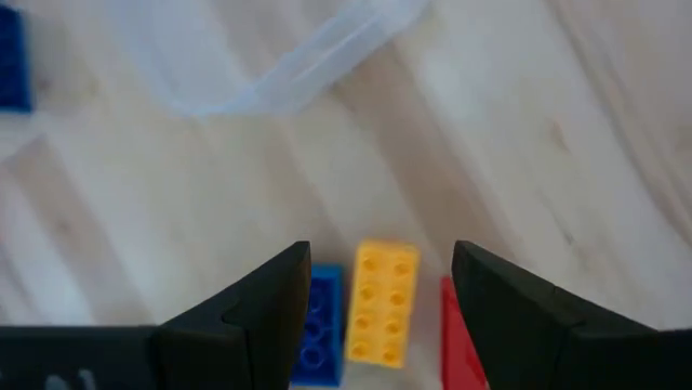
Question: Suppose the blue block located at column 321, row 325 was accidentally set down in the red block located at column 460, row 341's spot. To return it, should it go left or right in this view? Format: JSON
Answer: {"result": "left"}

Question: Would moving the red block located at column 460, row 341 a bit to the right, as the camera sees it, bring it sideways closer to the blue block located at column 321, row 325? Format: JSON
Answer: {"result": "no"}

